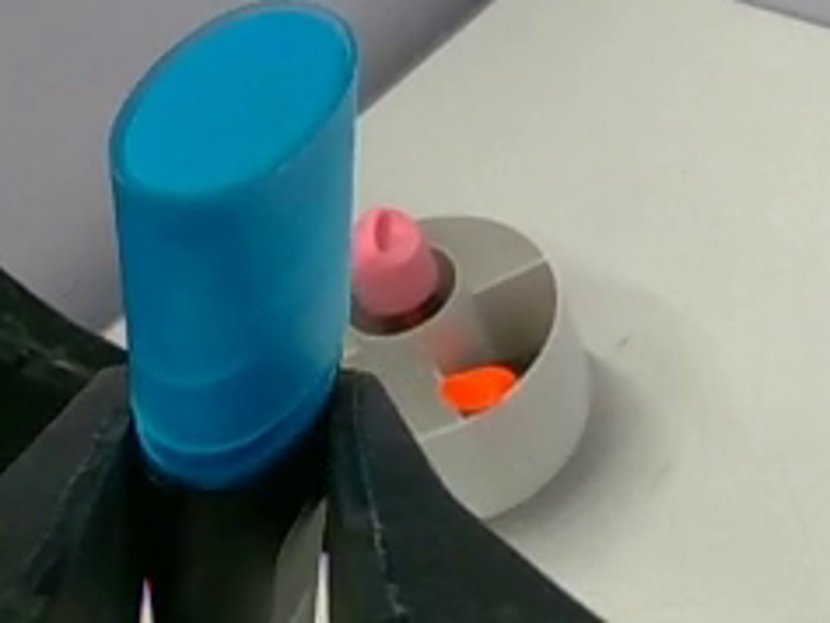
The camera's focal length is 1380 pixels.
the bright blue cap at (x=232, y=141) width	19 millimeters
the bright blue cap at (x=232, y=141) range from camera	99 millimeters
